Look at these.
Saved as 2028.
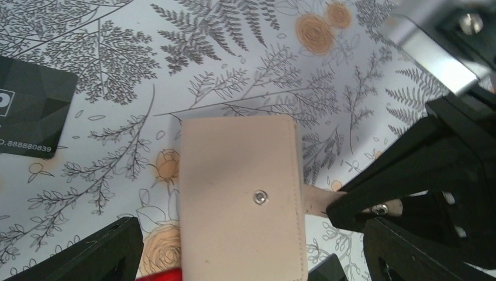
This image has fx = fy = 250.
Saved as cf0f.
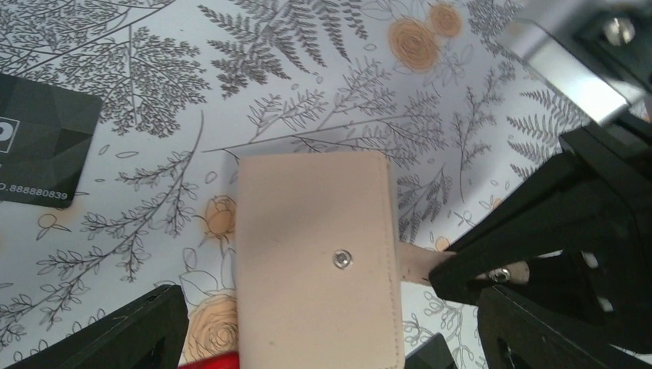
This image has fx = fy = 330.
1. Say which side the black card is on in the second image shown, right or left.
left
